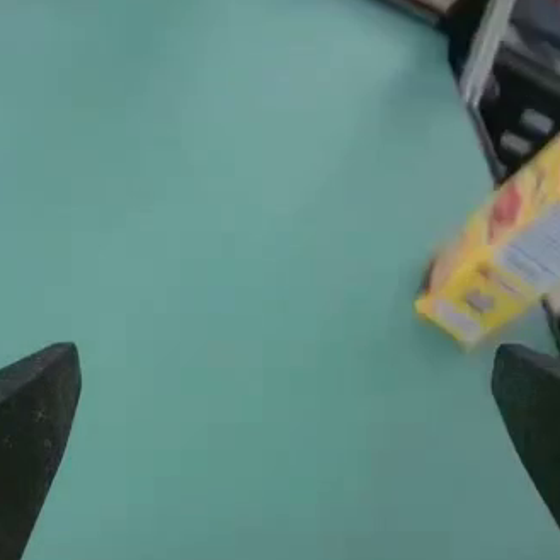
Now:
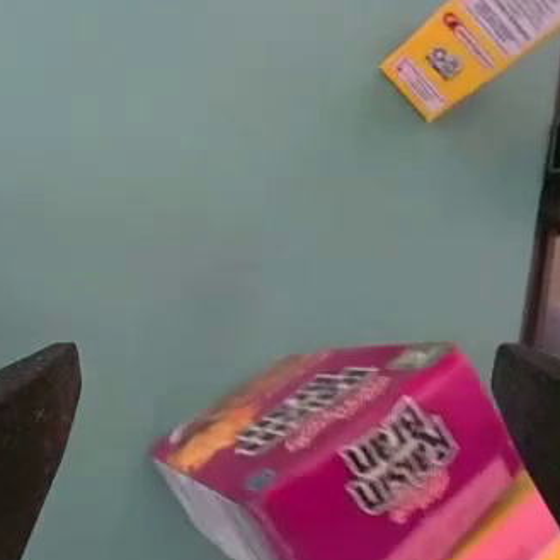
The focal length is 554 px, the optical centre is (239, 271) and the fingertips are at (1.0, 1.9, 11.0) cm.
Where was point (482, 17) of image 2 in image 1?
[514, 266]
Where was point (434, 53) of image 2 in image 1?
[470, 295]
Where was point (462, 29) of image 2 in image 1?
[495, 276]
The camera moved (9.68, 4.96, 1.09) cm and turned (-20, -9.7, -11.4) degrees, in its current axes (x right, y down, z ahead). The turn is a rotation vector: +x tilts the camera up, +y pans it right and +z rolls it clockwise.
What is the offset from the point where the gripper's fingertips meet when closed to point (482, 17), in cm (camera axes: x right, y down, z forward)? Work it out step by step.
Match in image 1: (514, 266)
Lens distortion: small
Corrected for the turn = (514, 266) rotated by (20, 9.7, 11.4) degrees = (678, 129)
Disparity in x = 678 - 482 = 196 px
Pixels from centre = 678 - 239 = 439 px
Depth = (focal length * move right - pixels from centre * move ahead) / disparity = (554 * 9.68 - 439 * 1.09) / 196 = (5362.72 - 478.51) / 196 = 4884.21 / 196 = 24.9 cm
Right of the camera: about 11.1 cm
Down from the camera: about -11.5 cm
From the fingertips = (right, down, depth) - fingertips = (11.1, -11.5, 24.9) - (1.0, 1.9, 11.0) = (10.1, -13.4, 13.9) cm
Would closing now pinch that exact spot? no
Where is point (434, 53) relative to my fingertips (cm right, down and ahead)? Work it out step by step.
Match in image 1: (470, 295)
Lens distortion: small
Corrected for the turn = (470, 295) rotated by (20, 9.7, 11.4) degrees = (610, 153)
Disparity in x = 610 - 434 = 176 px
Pixels from centre = 610 - 239 = 371 px
Depth = (focal length * move right - pixels from centre * move ahead) / disparity = (554 * 9.68 - 371 * 1.09) / 176 = (5362.72 - 404.39) / 176 = 4958.33 / 176 = 28.2 cm
Right of the camera = (x - centre x) * depth / focal length = (434 - 239) * 28.2 / 554 = 9.9 cm
Down from the camera = (y - centre y) * depth / focal length = (53 - 271) * 28.2 / 554 = -11.1 cm
From the fingertips = (right, down, depth) - fingertips = (9.9, -11.1, 28.2) - (1.0, 1.9, 11.0) = (8.9, -13.0, 17.2) cm
Would closing now pinch that exact spot? no
